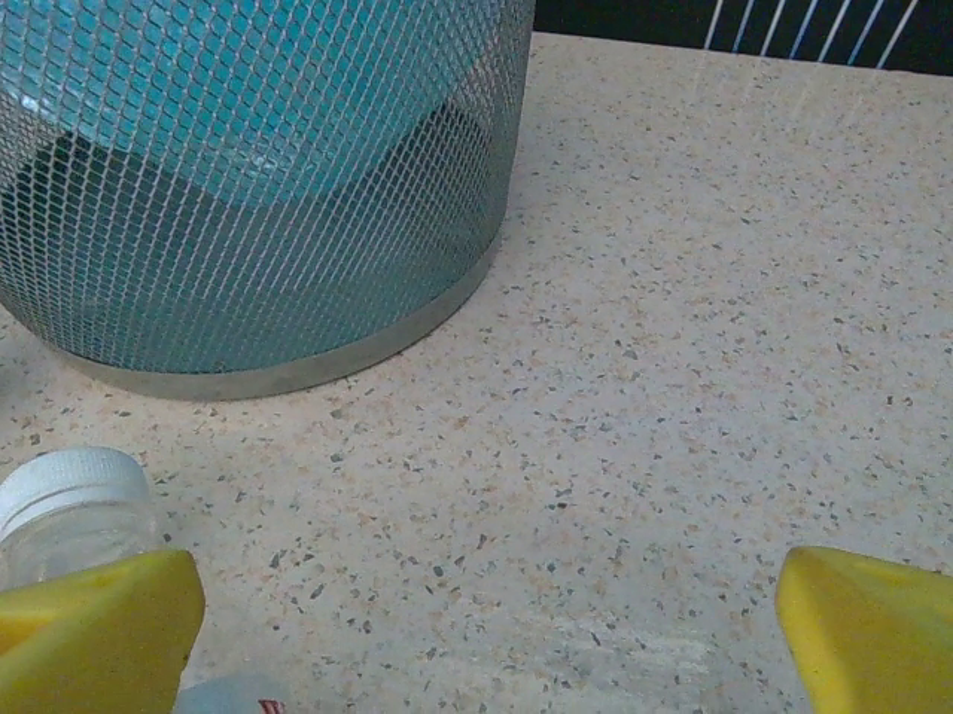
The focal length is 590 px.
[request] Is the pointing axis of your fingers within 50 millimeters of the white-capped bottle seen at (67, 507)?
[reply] No.
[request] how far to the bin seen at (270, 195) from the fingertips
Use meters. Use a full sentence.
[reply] The bin seen at (270, 195) sits 0.112 meters from the gripper's fingertips.
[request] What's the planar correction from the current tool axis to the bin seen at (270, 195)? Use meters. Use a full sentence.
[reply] To line the gripper up with the bin seen at (270, 195) in its own frame, it should move 0.056 meters to the left and 0.045 meters up.
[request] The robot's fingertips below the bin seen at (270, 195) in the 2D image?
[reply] Yes.
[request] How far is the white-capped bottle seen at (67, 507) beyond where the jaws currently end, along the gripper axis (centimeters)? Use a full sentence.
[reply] Along the tool axis, the white-capped bottle seen at (67, 507) sits beyond the tool tip by 3.6 centimeters.
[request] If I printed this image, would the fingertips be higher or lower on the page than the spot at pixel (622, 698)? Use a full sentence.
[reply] The fingertips are higher in the image.
